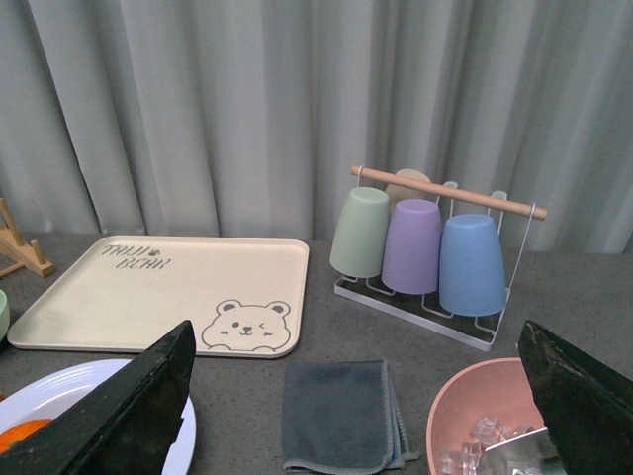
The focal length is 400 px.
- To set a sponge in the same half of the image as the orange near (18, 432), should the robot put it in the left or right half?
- left
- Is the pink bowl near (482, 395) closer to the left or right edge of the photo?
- right
